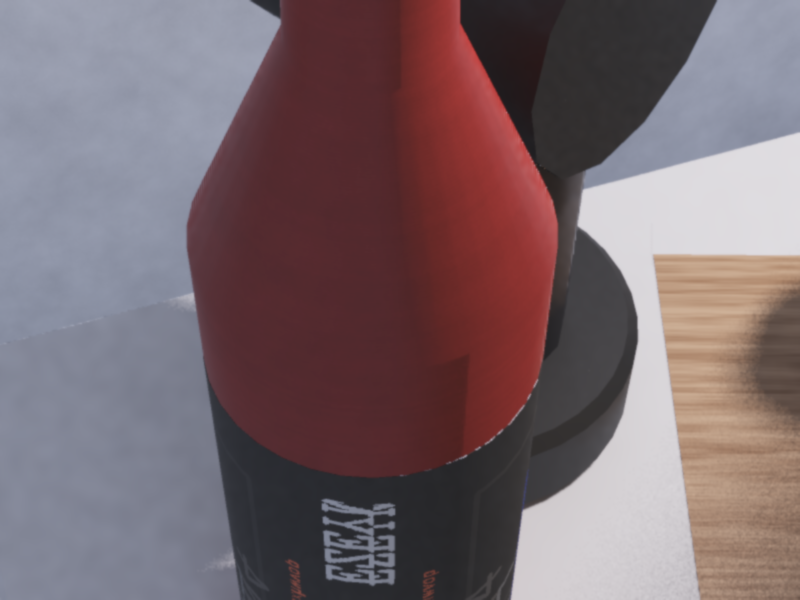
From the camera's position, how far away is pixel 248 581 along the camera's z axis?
0.377 m

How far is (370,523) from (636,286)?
0.792 feet

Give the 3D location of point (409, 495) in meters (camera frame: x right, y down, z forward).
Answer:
(0.002, 0.041, 0.315)

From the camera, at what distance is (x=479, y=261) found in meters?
0.278

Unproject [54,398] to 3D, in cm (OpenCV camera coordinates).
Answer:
(-11.7, 3.3, 50.6)

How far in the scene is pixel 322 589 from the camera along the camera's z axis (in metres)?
0.349

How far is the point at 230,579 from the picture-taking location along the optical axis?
46.2cm

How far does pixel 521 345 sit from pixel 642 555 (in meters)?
0.191

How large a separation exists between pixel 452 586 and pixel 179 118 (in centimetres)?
62.0

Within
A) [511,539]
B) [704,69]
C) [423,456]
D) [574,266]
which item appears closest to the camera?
[423,456]

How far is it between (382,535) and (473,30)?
0.113 metres

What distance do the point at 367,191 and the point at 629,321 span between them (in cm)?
23.6

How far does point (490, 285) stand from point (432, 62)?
1.86 inches

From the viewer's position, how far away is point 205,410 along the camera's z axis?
503 millimetres

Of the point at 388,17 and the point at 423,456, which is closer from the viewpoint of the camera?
the point at 388,17

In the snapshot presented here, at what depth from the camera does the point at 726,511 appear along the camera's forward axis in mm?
478

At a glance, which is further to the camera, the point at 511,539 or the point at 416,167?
the point at 511,539

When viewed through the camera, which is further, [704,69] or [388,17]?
[704,69]

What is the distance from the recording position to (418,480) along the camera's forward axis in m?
0.312

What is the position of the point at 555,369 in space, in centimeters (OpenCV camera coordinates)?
(4.9, 2.2, 47.1)

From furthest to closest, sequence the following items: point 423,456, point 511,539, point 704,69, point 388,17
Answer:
point 704,69, point 511,539, point 423,456, point 388,17

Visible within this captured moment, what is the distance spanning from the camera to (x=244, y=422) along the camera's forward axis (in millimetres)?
313

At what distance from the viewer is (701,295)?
536 millimetres
